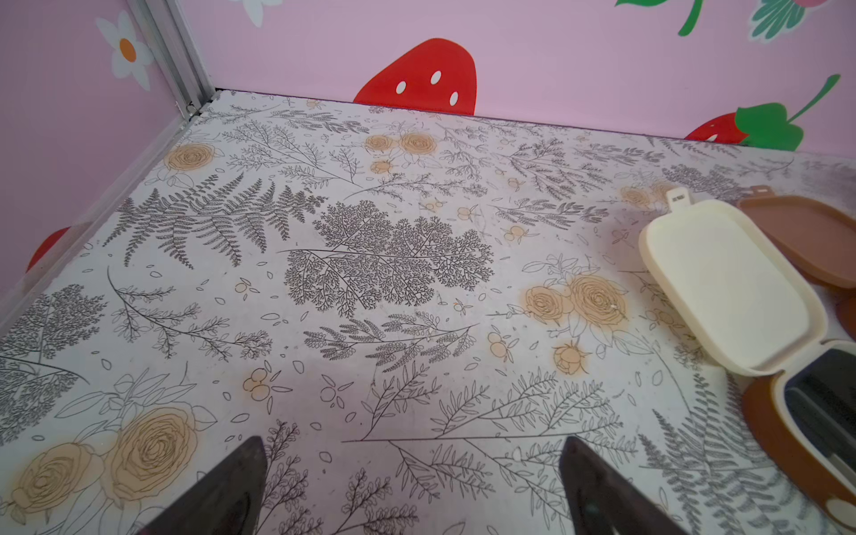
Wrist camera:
- In this image, how far are the gripper's fingertips from the lid at [750, 309], in cm?
- Approximately 24.8 centimetres.
